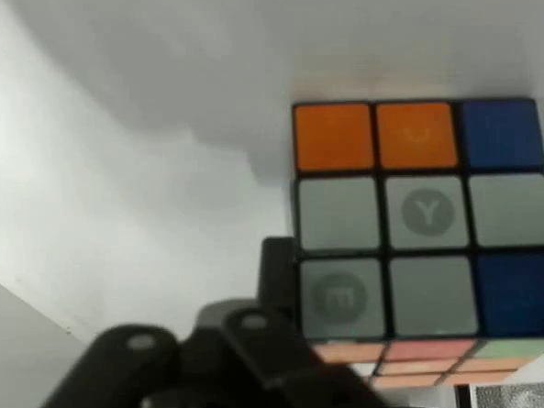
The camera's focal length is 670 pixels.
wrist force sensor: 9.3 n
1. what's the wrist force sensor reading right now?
the wrist force sensor reads 9.3 n.
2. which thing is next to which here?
the puzzle cube is next to the black gripper
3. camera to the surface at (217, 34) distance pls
133 millimeters
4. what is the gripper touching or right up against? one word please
cube
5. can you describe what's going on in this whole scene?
a black gripper reaches in from the bottom of the view, right by a puzzle cube on the right side. the cube's face has orange, grey-white and blue squares, with faint letters on some of them. the background is mostly plain white with a soft shadow across it.
